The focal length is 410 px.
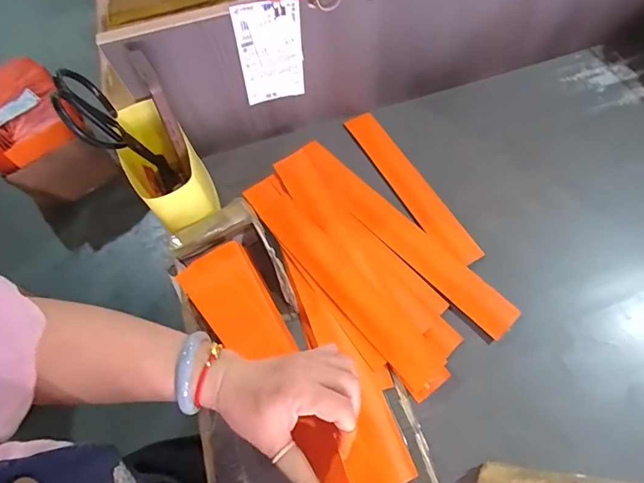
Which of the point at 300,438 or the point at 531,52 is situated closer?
the point at 300,438

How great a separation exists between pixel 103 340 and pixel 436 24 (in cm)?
50.7

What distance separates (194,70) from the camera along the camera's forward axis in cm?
50.0

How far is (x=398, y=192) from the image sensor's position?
517 mm

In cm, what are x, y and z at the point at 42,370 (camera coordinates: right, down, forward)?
(-20.8, 9.6, 33.1)

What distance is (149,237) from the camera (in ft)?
4.375

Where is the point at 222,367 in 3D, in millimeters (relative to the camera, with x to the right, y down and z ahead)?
(-83, 106, 362)

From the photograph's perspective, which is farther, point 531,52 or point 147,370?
point 531,52

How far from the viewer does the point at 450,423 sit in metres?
0.421

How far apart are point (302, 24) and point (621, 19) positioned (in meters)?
0.515

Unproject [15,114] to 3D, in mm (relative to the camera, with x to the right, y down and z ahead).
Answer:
(-913, -383, 1295)

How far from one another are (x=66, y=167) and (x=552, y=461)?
142.1cm

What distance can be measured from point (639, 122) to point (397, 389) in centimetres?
51.2

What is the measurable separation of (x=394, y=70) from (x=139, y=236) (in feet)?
3.491

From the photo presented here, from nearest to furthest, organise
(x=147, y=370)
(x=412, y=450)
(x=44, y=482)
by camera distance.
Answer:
(x=44, y=482), (x=147, y=370), (x=412, y=450)

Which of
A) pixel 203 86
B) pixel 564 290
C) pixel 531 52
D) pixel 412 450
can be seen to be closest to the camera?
pixel 412 450

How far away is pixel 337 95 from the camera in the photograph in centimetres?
57.1

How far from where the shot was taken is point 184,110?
0.554m

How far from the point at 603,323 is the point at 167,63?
0.580m

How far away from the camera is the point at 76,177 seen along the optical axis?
4.398 ft

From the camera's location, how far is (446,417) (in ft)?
1.389

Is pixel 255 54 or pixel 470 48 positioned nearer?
pixel 255 54

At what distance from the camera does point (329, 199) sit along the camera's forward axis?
51.4cm
